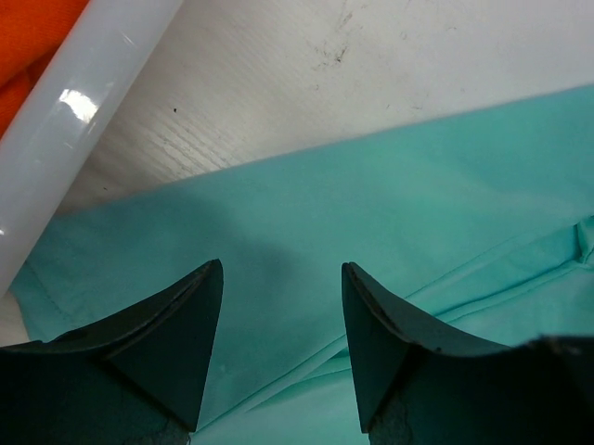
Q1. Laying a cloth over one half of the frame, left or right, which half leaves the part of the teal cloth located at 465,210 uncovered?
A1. Left.

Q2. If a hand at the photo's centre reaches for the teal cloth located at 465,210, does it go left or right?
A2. Right.

